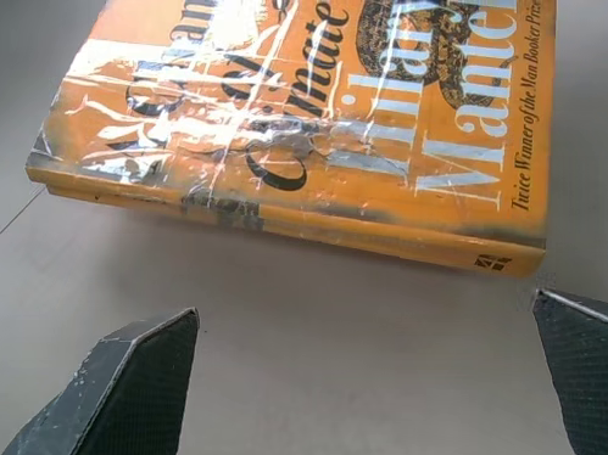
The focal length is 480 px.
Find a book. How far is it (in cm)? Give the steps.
Position in the image: (379, 127)
Edges: (47, 115), (549, 138)
Apparent size = sqrt((549 - 47)^2 + (138 - 115)^2) = 503 px
True size ≈ 22.0 cm
Distance = focal length * true size / apparent size = 480 * 22.0 / 503 = 21.0 cm
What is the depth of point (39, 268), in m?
0.242
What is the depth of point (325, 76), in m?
0.213
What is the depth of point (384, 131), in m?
0.202
